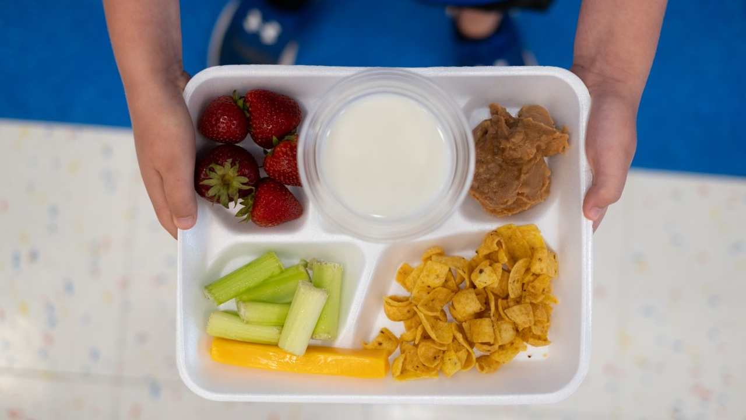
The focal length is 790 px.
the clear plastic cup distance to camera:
46 cm
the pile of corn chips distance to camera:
50 cm
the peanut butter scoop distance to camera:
48 cm
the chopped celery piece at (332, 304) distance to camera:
51 cm
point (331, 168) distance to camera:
46 cm
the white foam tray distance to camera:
51 cm
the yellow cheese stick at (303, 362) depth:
51 cm
